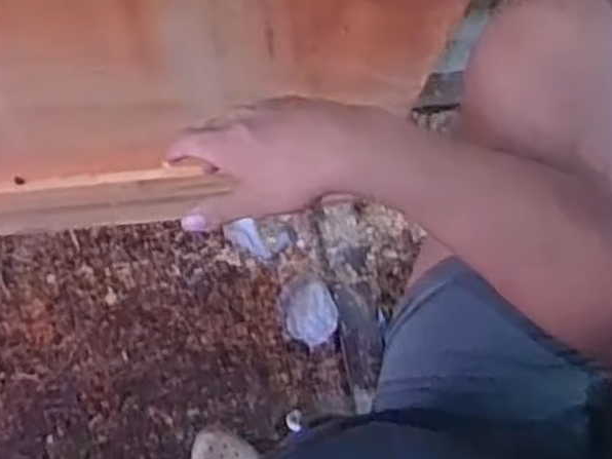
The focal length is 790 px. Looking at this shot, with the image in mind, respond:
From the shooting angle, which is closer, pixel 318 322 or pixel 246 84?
pixel 246 84

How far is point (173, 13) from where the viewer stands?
2.551 feet

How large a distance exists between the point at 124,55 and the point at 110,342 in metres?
0.800

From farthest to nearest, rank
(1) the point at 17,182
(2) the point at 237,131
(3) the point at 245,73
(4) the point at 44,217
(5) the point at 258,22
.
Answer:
(4) the point at 44,217
(1) the point at 17,182
(3) the point at 245,73
(5) the point at 258,22
(2) the point at 237,131

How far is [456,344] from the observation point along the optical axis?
54.1 cm

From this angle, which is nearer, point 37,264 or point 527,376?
point 527,376

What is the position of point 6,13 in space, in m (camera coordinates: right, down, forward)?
(-0.279, -0.201, 0.729)

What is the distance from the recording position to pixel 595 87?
0.488 metres

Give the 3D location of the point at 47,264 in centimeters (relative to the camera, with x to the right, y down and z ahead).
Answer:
(-50.1, 6.8, 151.5)

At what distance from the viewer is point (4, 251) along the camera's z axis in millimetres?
1494

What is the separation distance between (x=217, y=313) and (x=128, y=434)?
283 mm

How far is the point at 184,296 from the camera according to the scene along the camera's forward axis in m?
1.546

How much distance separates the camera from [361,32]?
2.859 feet

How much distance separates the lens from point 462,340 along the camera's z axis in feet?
1.763

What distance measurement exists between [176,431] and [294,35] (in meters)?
0.911

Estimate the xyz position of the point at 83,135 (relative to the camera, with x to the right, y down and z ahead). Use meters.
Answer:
(-0.283, -0.120, 1.000)

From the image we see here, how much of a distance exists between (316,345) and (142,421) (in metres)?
0.363

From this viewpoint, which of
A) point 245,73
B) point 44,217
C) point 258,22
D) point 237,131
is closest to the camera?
point 237,131

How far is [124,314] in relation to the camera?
1527 millimetres

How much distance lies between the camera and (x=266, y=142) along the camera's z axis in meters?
0.452

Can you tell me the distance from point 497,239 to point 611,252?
59 mm

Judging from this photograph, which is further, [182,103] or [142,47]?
[182,103]

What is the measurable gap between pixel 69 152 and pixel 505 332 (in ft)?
2.283
